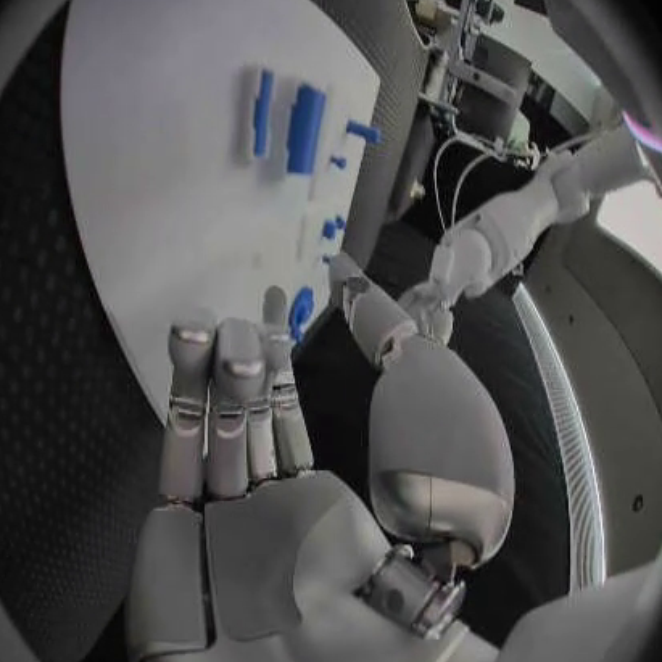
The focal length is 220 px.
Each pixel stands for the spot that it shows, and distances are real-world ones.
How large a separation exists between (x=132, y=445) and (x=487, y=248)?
51.8 centimetres

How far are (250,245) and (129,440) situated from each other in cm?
17.5

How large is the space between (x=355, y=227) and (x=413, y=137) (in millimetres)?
1138

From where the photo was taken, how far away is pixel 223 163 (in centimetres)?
12.0

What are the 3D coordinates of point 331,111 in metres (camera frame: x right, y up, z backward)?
(0.003, 0.187, -0.188)

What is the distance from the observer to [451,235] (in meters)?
0.343

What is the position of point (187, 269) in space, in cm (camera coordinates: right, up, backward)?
(-10.1, 3.6, -13.0)

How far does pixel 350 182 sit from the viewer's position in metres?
0.330

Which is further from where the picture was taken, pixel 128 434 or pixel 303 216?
pixel 303 216

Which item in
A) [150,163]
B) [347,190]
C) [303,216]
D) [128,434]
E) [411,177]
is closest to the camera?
[150,163]

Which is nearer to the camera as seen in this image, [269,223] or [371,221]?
[269,223]

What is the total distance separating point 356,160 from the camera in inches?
12.32

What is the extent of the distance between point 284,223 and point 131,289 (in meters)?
0.159

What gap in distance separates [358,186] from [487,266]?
259 mm

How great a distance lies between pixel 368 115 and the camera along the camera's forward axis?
10.94 inches

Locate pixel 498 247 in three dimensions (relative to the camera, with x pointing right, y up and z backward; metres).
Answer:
(0.300, 0.123, -0.313)

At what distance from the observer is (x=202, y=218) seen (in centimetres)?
12.5

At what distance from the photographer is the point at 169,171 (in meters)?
0.089

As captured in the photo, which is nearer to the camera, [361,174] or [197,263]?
[197,263]

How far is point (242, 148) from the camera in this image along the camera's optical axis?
0.128 metres

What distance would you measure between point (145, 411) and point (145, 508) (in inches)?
4.70

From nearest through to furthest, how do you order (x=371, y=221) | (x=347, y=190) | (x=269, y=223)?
(x=269, y=223)
(x=347, y=190)
(x=371, y=221)

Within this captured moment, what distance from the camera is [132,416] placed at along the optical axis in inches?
4.70
